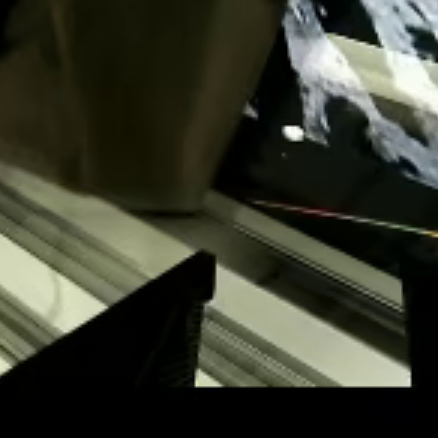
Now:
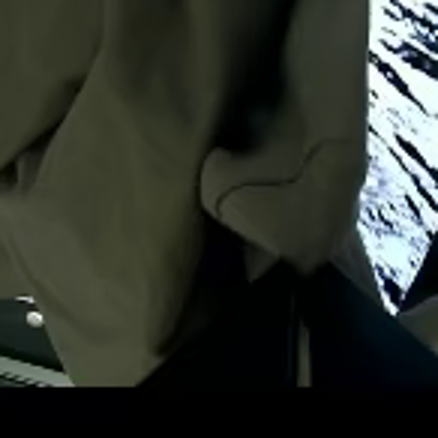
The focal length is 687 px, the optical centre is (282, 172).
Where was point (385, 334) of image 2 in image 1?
on the gripper
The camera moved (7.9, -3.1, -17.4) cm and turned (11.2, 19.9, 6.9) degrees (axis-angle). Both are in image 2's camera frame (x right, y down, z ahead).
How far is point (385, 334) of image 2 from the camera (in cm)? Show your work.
Match in image 1: it moves with the camera, so can't triangulate
Depth ≈ 12.5 cm
